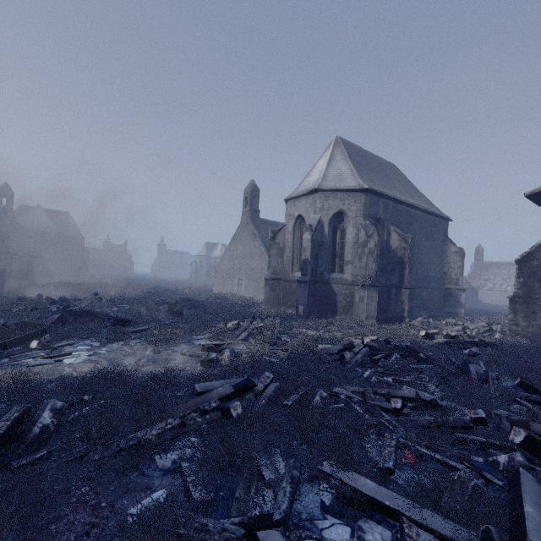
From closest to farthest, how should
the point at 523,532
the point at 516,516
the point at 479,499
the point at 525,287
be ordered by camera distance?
the point at 523,532 < the point at 516,516 < the point at 479,499 < the point at 525,287

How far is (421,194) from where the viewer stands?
68.8ft

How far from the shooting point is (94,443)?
3.26 metres

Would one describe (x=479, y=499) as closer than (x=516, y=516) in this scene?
No

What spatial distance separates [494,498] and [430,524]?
84 centimetres

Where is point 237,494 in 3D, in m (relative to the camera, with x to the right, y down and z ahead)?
(-0.34, 2.26, 2.72)

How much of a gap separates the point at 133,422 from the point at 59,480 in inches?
32.2

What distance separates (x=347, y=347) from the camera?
7.78 meters

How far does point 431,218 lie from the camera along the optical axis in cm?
1934

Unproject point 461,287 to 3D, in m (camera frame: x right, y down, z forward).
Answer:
(14.13, 1.28, 20.05)

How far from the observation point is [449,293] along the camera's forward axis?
2017 centimetres

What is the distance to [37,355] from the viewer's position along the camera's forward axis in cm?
662

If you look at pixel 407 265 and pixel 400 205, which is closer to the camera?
pixel 407 265

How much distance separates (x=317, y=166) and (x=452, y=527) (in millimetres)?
17700

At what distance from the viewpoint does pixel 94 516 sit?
2.55m

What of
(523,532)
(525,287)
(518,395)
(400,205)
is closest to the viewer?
(523,532)

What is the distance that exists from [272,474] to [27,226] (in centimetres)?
5765

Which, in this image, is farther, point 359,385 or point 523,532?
point 359,385

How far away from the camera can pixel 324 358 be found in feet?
23.1

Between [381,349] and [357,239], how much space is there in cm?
817

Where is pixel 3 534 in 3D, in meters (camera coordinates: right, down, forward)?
(-1.96, 1.94, 1.99)

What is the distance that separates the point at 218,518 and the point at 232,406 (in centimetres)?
143

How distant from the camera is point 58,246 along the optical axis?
1804 inches
